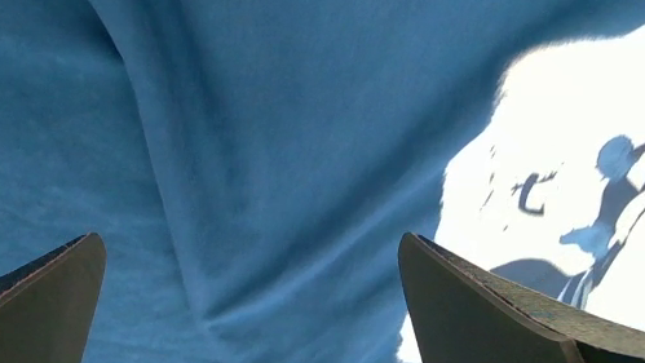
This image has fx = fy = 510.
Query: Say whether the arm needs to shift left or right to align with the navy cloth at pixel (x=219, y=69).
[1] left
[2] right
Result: [1] left
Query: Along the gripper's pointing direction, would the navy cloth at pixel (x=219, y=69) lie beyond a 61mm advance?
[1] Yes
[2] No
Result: [1] Yes
